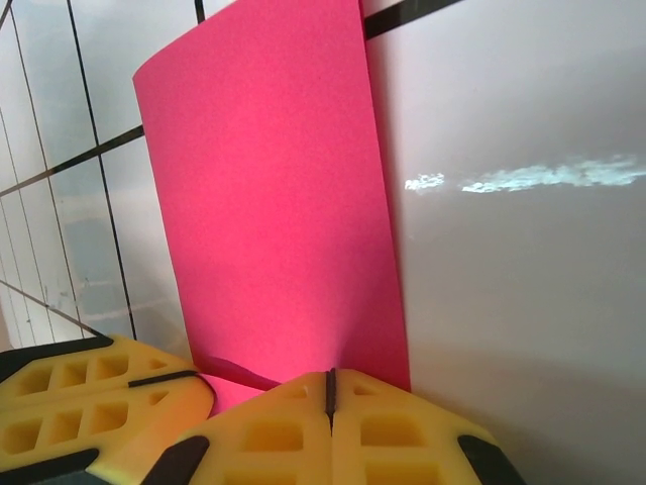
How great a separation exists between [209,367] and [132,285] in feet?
0.22

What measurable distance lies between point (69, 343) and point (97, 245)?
0.243 ft

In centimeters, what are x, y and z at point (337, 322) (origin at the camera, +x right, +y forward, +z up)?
(0.3, 9.3, -1.8)

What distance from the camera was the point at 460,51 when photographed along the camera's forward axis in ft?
0.21

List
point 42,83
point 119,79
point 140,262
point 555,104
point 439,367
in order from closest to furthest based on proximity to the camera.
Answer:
point 555,104 → point 439,367 → point 119,79 → point 140,262 → point 42,83

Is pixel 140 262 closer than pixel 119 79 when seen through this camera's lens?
No

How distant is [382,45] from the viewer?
2.84 inches

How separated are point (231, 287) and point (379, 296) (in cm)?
5.5

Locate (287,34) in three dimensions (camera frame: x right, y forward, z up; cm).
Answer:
(-0.8, 8.5, 4.5)

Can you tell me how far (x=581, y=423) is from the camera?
61 mm

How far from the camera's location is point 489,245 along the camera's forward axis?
0.216ft

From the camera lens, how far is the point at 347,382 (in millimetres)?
82

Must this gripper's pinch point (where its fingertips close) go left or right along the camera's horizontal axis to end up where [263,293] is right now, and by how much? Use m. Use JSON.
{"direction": "left", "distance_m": 0.018}

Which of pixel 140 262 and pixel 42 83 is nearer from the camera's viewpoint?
pixel 140 262

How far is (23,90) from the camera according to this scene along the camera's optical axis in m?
0.25

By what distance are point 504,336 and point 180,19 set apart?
4.67 inches

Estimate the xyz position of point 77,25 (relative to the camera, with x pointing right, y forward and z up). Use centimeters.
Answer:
(-10.5, 16.9, 9.4)

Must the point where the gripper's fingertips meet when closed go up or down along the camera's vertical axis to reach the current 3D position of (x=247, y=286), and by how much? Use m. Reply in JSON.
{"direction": "up", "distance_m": 0.023}

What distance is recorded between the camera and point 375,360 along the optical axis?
0.09 metres

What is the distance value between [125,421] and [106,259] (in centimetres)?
9.7

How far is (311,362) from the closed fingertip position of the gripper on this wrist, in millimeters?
12

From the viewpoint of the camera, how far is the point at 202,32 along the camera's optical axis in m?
0.10

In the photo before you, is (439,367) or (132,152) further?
(132,152)

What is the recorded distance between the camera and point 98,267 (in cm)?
21.3

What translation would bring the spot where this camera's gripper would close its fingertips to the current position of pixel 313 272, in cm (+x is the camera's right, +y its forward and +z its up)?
(-0.4, 0.1, 2.8)

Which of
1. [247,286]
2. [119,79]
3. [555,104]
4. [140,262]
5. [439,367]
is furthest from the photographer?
[140,262]

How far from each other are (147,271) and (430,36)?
0.472 feet
